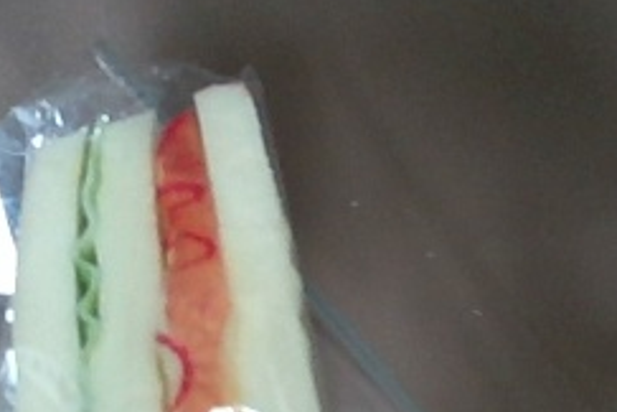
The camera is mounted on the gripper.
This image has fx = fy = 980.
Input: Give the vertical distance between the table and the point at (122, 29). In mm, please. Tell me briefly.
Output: It's 0 millimeters up.
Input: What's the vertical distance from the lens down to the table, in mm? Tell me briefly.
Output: The camera is at 359 millimeters.
